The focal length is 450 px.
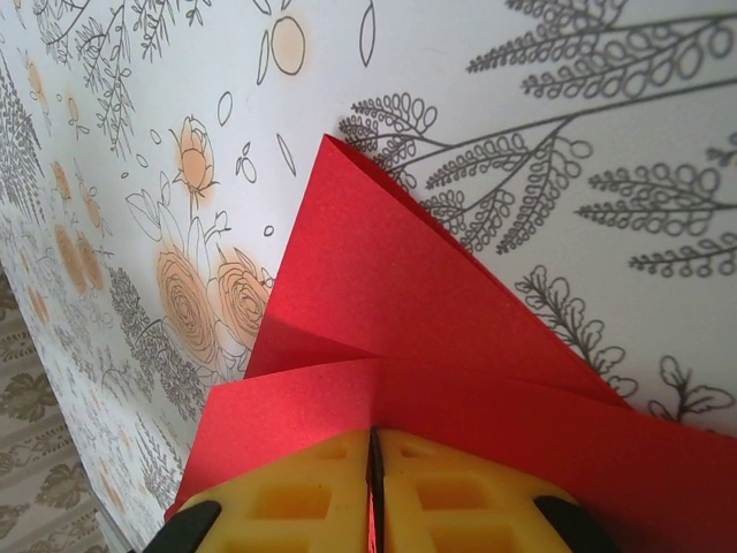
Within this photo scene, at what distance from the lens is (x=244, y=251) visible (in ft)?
0.35

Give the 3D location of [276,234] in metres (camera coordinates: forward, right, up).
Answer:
(0.096, -0.020, 0.009)

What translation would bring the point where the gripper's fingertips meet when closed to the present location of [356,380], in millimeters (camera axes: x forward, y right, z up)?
(-6, -4, 15)

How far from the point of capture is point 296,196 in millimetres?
88

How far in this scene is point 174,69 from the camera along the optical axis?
105 mm

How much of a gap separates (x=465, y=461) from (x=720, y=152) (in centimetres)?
5.5

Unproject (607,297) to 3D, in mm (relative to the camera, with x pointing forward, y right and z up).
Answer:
(52, 28, -3)

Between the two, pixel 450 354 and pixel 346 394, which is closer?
pixel 450 354

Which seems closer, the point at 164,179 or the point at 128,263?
the point at 164,179

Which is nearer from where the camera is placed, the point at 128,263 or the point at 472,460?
the point at 472,460

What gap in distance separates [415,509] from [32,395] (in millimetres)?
708

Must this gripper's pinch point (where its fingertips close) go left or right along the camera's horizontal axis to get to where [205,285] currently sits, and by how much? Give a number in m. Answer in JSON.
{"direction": "left", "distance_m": 0.050}

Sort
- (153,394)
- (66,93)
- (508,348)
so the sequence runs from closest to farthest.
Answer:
(508,348) → (66,93) → (153,394)

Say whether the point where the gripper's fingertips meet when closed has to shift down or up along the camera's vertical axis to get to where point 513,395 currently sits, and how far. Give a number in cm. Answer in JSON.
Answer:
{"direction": "up", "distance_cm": 1.8}

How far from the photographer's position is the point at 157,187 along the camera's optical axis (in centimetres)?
13.3

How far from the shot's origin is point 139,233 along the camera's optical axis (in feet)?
0.51

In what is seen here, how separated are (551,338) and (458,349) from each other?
0.01 meters

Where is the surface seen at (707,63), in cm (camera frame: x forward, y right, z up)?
(4.0, 3.0, 1.9)

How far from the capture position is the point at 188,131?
0.360 feet

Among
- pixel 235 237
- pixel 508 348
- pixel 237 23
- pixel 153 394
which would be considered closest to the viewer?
pixel 508 348

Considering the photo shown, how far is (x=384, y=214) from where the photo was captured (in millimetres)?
70

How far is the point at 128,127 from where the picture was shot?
13.5 centimetres

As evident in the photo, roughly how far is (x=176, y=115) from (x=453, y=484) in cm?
10.3

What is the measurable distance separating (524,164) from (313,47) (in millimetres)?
41

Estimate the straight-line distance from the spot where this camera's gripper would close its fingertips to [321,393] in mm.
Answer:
16

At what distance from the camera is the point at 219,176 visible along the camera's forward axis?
0.346 ft
